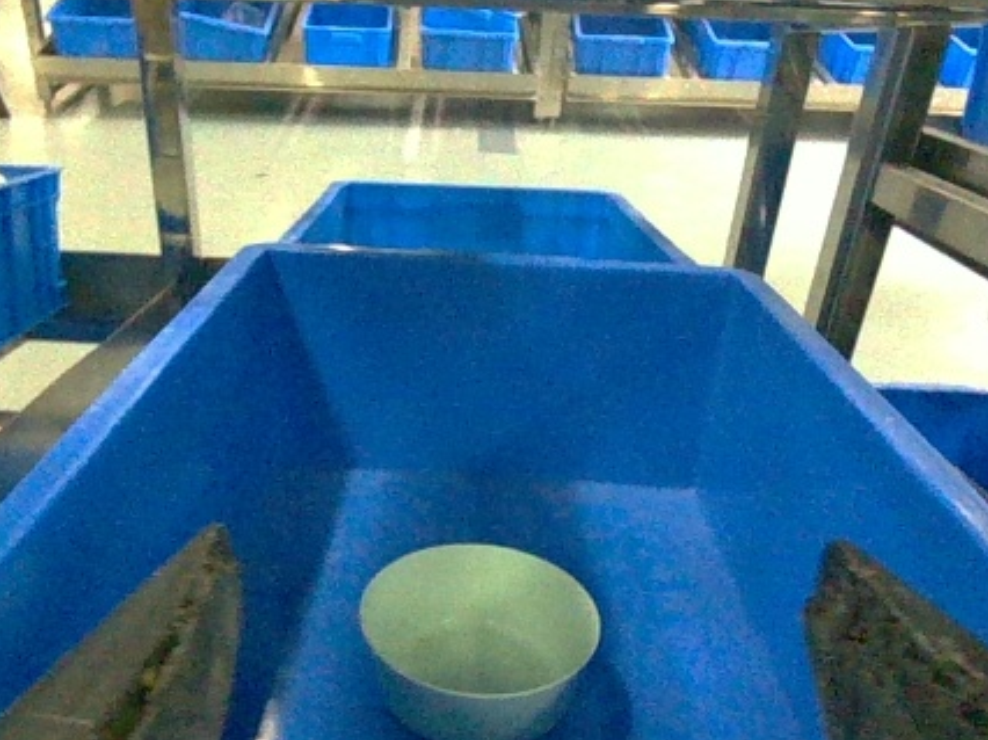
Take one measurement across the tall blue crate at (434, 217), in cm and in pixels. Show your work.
Real size ≈ 33.3 cm
Opposite edges: (306, 212), (656, 228)
Size in pixels = √((656 − 306)² + (228 − 212)²) = 350 px
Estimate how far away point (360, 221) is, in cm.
103.6
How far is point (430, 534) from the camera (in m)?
0.627
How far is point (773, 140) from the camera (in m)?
0.981
